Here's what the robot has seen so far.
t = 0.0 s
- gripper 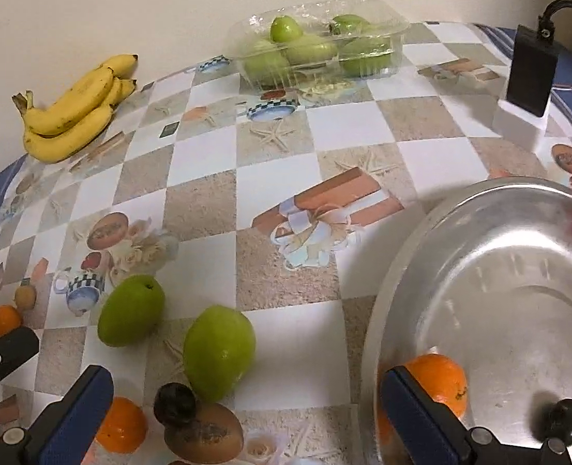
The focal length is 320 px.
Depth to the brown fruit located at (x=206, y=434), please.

6.1 inches.

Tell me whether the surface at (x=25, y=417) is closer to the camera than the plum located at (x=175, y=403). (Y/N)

N.

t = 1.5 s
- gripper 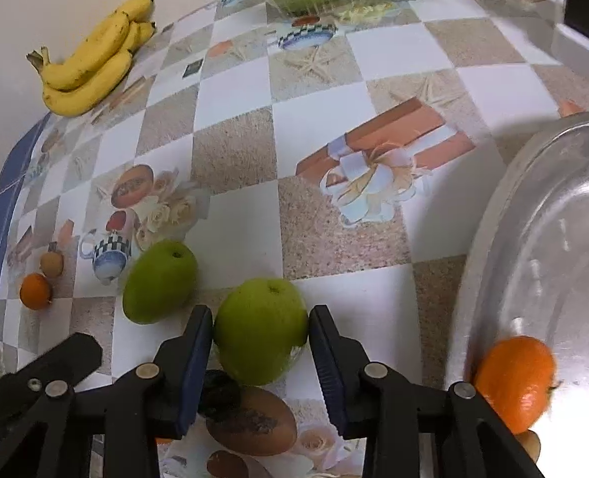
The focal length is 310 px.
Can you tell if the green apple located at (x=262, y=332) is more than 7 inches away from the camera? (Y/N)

N.

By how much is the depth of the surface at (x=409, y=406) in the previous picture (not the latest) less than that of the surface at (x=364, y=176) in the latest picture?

3.1 inches.

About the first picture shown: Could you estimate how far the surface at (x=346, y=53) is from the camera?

10.6 inches.

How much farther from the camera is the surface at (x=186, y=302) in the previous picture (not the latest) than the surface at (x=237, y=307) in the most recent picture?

3.4 inches.

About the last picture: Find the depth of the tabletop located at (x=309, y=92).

7.7 inches.

